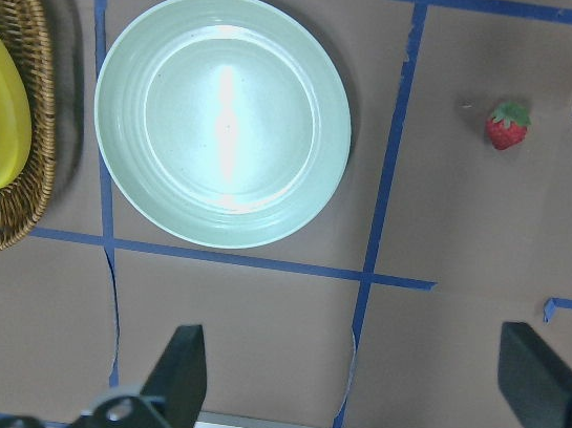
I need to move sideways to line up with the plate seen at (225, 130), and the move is 8.9 centimetres left.
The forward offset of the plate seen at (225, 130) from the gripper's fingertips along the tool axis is 24.6 centimetres.
